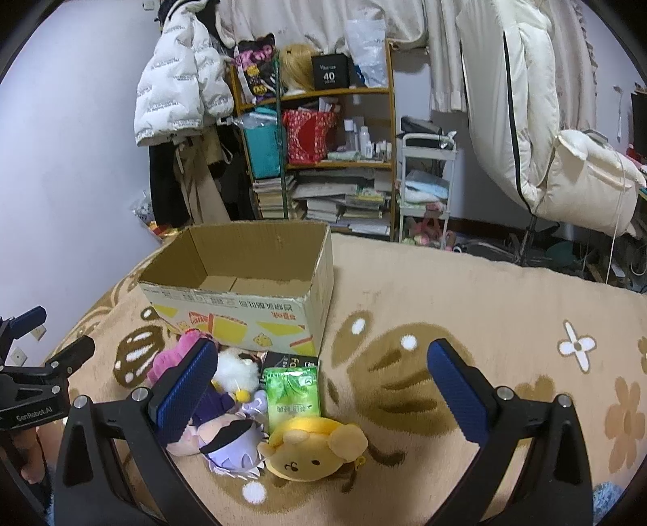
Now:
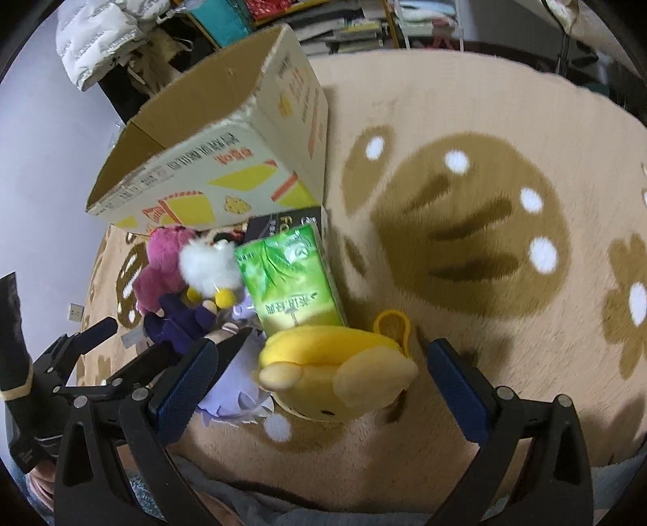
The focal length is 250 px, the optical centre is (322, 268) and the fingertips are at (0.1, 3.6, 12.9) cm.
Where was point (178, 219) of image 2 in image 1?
[212, 330]
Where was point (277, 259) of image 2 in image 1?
[293, 381]
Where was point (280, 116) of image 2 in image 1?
[315, 301]
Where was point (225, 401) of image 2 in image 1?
[234, 456]
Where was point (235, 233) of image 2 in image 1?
[254, 356]
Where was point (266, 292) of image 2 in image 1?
[280, 398]
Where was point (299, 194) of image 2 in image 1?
[308, 347]
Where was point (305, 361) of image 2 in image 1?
[311, 430]
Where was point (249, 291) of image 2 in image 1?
[268, 395]
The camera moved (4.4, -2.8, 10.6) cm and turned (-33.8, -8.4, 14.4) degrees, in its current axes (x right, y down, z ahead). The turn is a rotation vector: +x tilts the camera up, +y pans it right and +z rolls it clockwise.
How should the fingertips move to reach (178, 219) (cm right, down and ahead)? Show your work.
Match in image 1: (212, 330)
Lens distortion: too large to triangulate
Estimated depth ~ 20.9 cm
Right of the camera ~ -13.9 cm
Down from the camera ~ -4.8 cm
Offset = (right, down, depth) - fingertips = (-13.9, -4.8, 20.9) - (0.1, 3.6, 12.9) = (-14.0, -8.4, 8.0) cm
Between the fingers? no
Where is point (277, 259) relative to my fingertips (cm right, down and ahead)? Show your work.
Match in image 1: (293, 381)
Lens distortion: small
With the camera's turn undone = (293, 381) rotated by (33.8, 8.4, -14.4) degrees = (340, 226)
Shift in x = 340 - 277 = 63 px
Pixels from centre = 340 - 322 = 18 px
Depth = (focal length * move right - pixels from centre * move ahead) / shift = (250 * 4.4 - 18 * 10.6) / 63 = (1100 - 190.8) / 63 = 909.2 / 63 = 14.4 cm
Right of the camera = (x - centre x) * depth / focal length = (277 - 322) * 14.4 / 250 = -2.6 cm
Down from the camera = (y - centre y) * depth / focal length = (259 - 268) * 14.4 / 250 = -0.5 cm
Offset = (right, down, depth) - fingertips = (-2.6, -0.5, 14.4) - (0.1, 3.6, 12.9) = (-2.7, -4.1, 1.5) cm
Between the fingers? no
